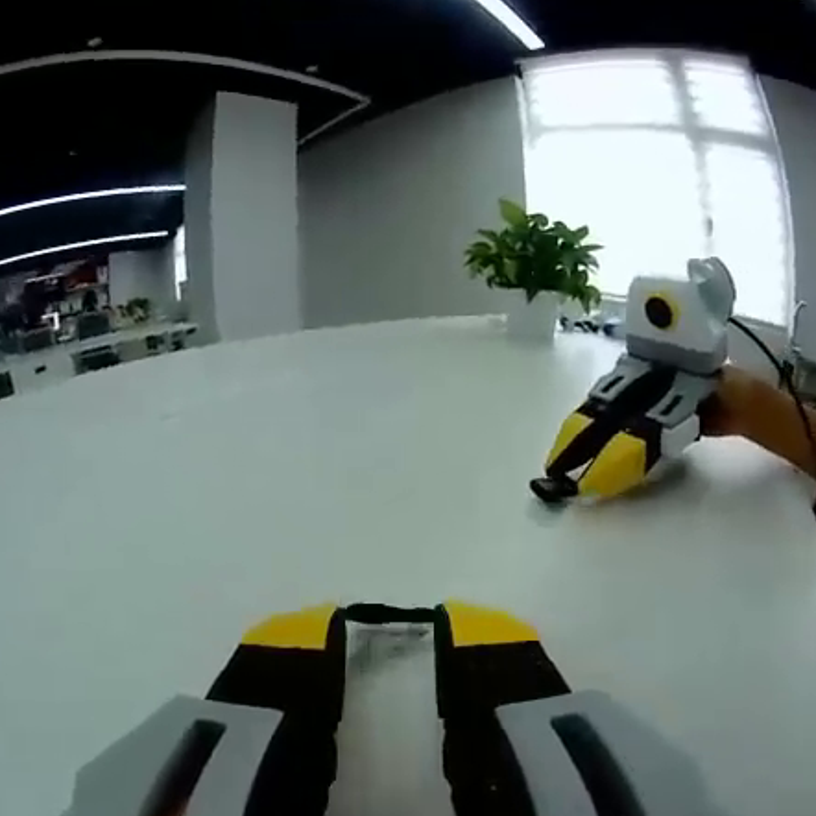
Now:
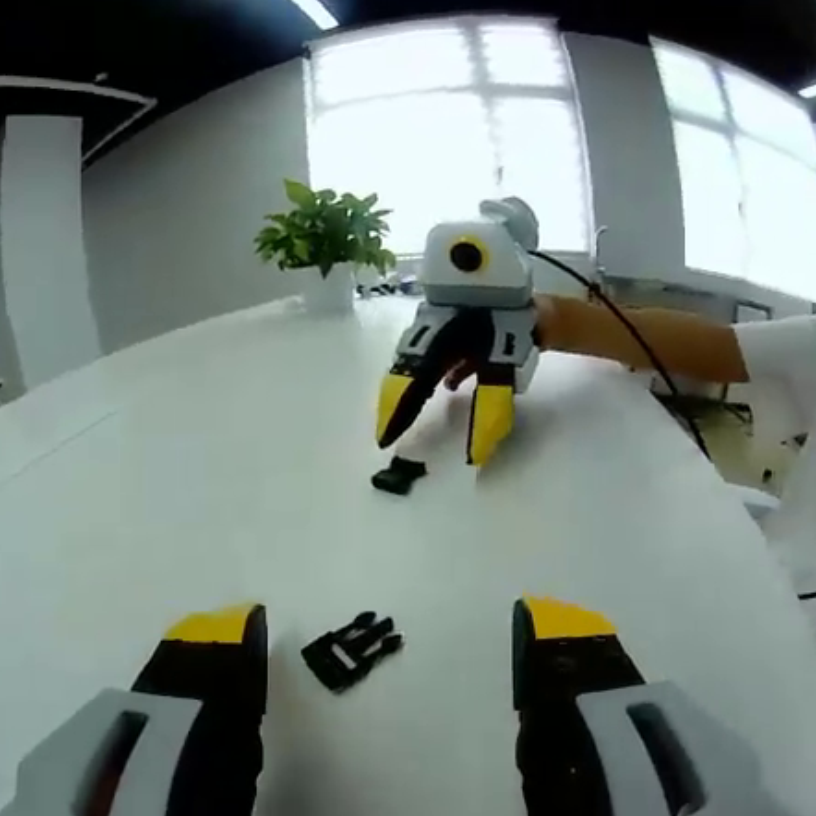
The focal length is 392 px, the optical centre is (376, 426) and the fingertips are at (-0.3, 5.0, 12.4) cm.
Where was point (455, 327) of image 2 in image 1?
[644, 381]
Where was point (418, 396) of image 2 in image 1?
[595, 438]
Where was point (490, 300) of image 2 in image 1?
[677, 360]
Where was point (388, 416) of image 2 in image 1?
[561, 449]
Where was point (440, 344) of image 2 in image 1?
[627, 394]
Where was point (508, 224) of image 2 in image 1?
[703, 286]
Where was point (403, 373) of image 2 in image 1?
[587, 414]
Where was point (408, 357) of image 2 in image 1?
[596, 400]
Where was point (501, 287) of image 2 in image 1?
[688, 349]
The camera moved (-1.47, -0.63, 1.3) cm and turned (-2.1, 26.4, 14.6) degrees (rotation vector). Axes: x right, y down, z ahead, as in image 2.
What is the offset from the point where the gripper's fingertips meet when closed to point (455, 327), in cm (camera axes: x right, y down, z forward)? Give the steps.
Match in image 1: (644, 381)
Lens distortion: too large to triangulate
Depth ≈ 26.8 cm
Right of the camera ≈ 5.6 cm
Down from the camera ≈ -7.0 cm
Offset = (right, down, depth) − fingertips = (5.6, -7.0, 26.8) − (-0.3, 5.0, 12.4) = (5.9, -12.0, 14.4) cm
Between the fingers? no
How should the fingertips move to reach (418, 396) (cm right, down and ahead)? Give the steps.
Match in image 1: (595, 438)
Lens distortion: too large to triangulate
Depth ≈ 24.5 cm
Right of the camera = (x − centre x) × depth ÷ focal length = (418 − 376) × 24.5 ÷ 392 = 2.6 cm
Down from the camera = (y − centre y) × depth ÷ focal length = (396 − 426) × 24.5 ÷ 392 = -1.9 cm
Offset = (right, down, depth) − fingertips = (2.6, -1.9, 24.5) − (-0.3, 5.0, 12.4) = (2.9, -6.9, 12.1) cm
Between the fingers? no
